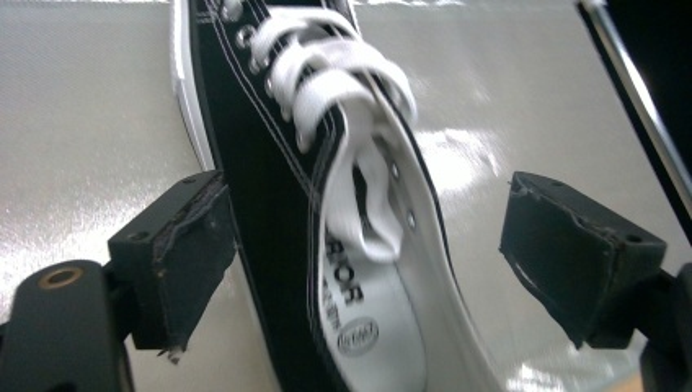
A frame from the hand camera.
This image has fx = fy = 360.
Find the real distance, not the image one, between the spot at pixel (191, 280) and the spot at pixel (614, 103). I need it in centimeters.
around 43 centimeters
I need the actual distance from the spot at pixel (75, 276) to the spot at pixel (492, 66), not the on-screen one. I need it in centimeters.
around 34 centimeters
Order the spot at pixel (488, 286) and the spot at pixel (191, 280) by distance to the camera: which is closest?
the spot at pixel (191, 280)
